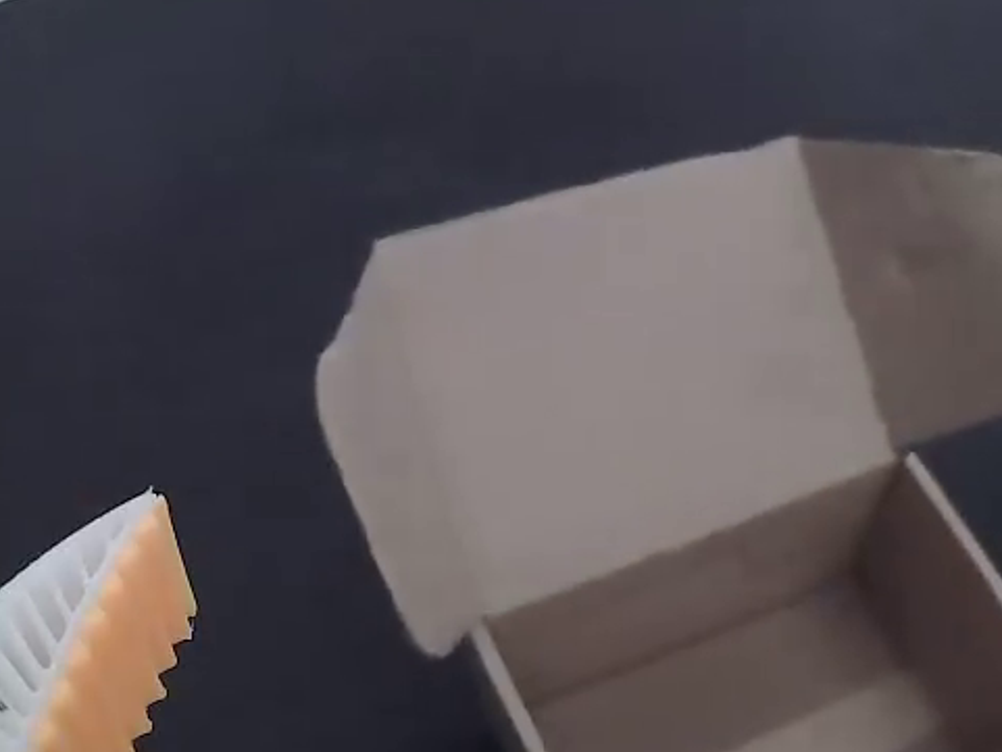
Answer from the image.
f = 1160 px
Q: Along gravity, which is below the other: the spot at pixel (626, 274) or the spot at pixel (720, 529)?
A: The spot at pixel (720, 529).
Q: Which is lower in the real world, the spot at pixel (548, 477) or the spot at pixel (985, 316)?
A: The spot at pixel (548, 477).
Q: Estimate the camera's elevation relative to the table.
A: 42.1 cm.
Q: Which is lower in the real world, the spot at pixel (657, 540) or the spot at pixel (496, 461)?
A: The spot at pixel (657, 540).
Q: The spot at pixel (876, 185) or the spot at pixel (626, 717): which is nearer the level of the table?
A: The spot at pixel (626, 717).
